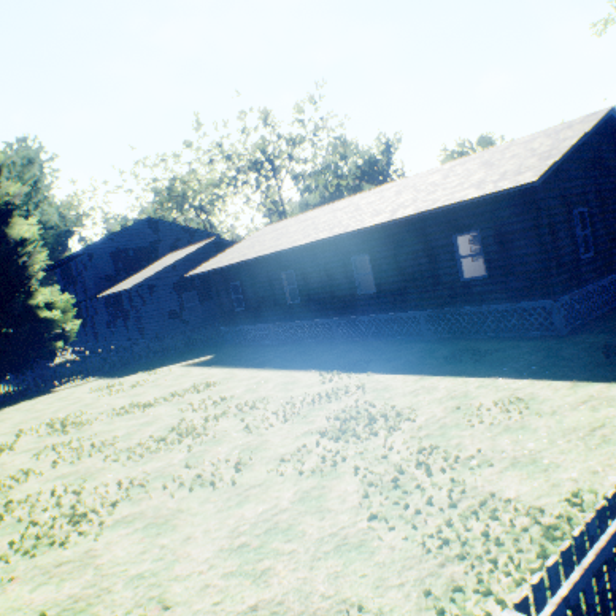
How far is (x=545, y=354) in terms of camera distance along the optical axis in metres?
13.0

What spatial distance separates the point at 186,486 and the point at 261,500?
196 centimetres

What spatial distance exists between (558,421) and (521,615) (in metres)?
6.58

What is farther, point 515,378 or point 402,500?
point 515,378

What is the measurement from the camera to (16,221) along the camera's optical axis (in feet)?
95.5

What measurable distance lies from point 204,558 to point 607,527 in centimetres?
494

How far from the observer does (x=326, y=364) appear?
710 inches

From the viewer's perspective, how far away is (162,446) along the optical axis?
12164 mm

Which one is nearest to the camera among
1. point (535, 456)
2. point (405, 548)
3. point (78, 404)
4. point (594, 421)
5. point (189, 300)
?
point (405, 548)

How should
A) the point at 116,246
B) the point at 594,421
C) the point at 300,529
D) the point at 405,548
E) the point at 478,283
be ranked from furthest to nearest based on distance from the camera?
the point at 116,246 → the point at 478,283 → the point at 594,421 → the point at 300,529 → the point at 405,548

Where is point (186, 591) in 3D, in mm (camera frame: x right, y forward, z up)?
(-1410, 6029, -3310)

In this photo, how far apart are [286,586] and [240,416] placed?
7853 mm

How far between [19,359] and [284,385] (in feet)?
65.4

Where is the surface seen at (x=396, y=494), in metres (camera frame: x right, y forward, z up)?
(1.27, 7.24, -2.66)

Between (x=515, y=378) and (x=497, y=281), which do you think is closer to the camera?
(x=515, y=378)

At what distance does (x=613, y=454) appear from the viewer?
6.98 m

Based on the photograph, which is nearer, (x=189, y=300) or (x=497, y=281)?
(x=497, y=281)

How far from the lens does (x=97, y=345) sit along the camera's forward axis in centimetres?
4195

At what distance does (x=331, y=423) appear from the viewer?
440 inches

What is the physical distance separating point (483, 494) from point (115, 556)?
5.17m

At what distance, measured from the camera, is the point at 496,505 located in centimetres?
623

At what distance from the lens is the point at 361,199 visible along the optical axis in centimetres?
2473

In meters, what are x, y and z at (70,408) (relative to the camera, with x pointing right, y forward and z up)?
(-9.15, 20.05, -3.89)
